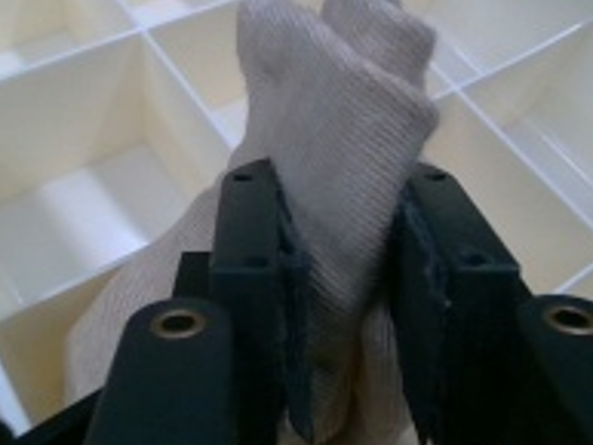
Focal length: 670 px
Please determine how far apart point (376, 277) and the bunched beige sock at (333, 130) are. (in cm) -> approx. 2.1cm
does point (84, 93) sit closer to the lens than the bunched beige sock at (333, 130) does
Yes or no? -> no
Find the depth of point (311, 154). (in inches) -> approx. 3.6in
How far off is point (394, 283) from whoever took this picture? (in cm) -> approx. 9.1cm
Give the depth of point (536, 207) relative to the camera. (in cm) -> approx. 17.2cm
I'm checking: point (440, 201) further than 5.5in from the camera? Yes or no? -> no
